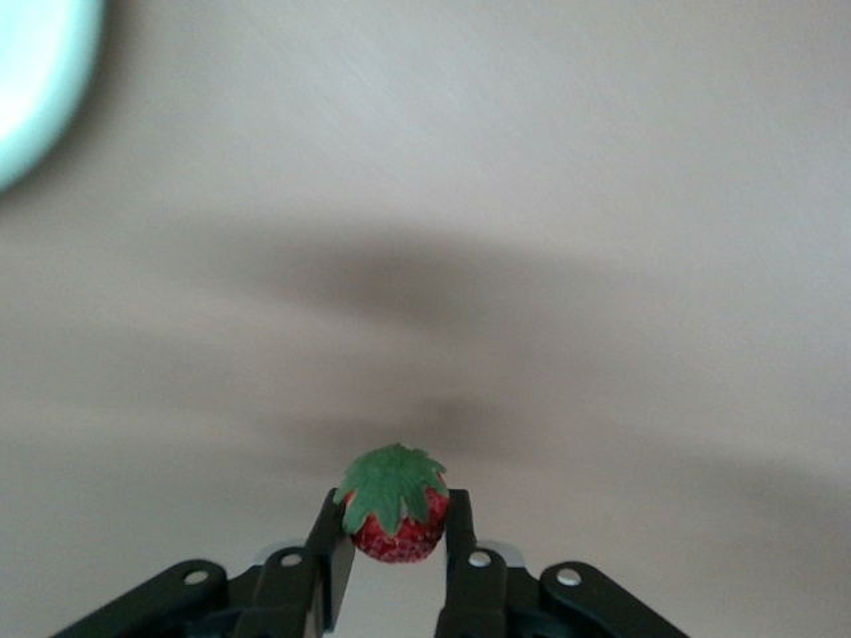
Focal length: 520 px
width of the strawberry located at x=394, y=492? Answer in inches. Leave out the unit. 1.3
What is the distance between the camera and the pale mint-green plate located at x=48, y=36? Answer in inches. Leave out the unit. 7.2
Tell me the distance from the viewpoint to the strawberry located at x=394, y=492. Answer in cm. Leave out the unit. 14.2
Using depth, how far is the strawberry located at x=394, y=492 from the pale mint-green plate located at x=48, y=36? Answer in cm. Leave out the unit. 20.0
